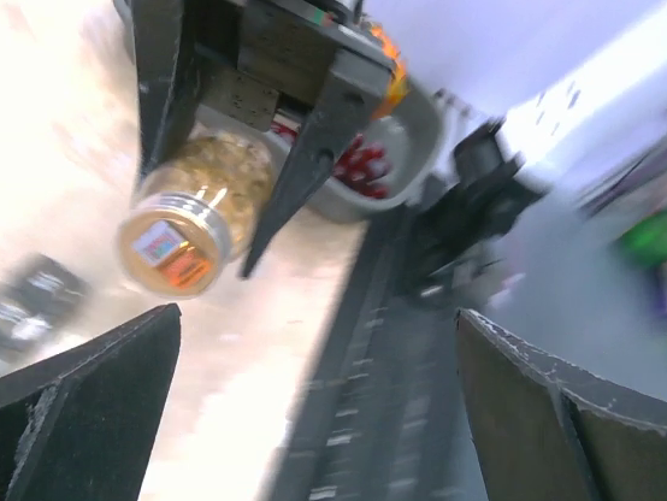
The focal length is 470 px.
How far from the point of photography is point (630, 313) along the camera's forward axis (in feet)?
2.103

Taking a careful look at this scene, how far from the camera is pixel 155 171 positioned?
20.1cm

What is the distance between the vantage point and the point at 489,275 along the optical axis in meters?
0.541

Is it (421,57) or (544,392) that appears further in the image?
(421,57)

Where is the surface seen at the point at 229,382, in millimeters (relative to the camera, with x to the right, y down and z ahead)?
(-78, 99, 356)

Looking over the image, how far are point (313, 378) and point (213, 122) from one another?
0.749 feet

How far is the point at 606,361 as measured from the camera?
0.562m

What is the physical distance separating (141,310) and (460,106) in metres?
0.569

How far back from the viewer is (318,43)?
17.5 cm

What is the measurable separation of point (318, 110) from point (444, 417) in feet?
1.075

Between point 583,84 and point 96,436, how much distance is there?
402 millimetres

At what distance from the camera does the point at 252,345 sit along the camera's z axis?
14.92 inches

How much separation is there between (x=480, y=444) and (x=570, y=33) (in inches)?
25.84

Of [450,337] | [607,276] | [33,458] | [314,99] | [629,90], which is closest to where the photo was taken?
[33,458]

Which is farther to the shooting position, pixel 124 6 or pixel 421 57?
pixel 421 57

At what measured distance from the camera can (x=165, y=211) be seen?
0.166 meters

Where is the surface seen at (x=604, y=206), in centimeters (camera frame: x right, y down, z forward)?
(43.2, -7.0, 73.3)

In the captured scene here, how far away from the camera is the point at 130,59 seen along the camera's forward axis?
18.39 inches

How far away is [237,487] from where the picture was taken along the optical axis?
0.323 m

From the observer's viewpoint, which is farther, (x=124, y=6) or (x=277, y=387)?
(x=124, y=6)

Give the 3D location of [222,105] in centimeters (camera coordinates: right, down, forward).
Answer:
(-5.7, -7.4, 23.9)

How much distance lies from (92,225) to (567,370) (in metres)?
0.363

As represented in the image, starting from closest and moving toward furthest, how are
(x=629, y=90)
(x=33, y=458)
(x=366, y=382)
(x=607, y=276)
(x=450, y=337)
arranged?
1. (x=33, y=458)
2. (x=629, y=90)
3. (x=366, y=382)
4. (x=450, y=337)
5. (x=607, y=276)
